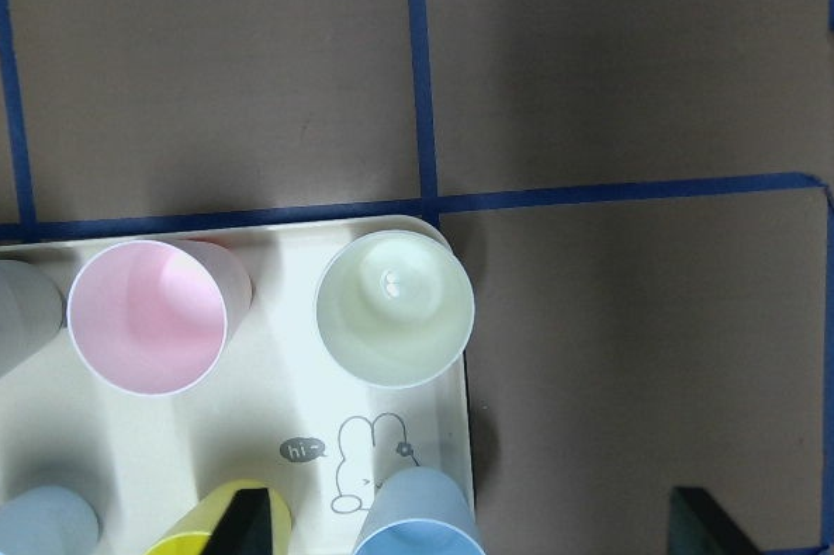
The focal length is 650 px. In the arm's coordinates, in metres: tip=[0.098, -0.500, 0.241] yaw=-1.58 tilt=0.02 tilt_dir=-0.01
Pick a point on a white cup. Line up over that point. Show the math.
White cup: at (17, 302)
Going straight down, the gripper lands at: (453, 354)
Offset right in the picture ≈ -0.229 m
Offset up in the picture ≈ 0.026 m
Picture right, in the arm's axes = (cos(yaw), sin(yaw)) = (cos(-1.58), sin(-1.58)) = (-0.009, -1.000)
Picture up, in the arm's axes = (-sin(yaw), cos(yaw)) = (1.000, -0.009)
Move = offset right * picture right + offset up * picture up = -0.229 * (-0.009, -1.000) + 0.026 * (1.000, -0.009) = (0.028, 0.229) m
Target = tip + move = (0.098, -0.500) + (0.028, 0.229) = (0.126, -0.271) m
Length of the move = sqrt(0.028^2 + 0.229^2) = 0.231 m
Lined up to begin with (within 0.02 m)? 0.231 >= 0.02, so no
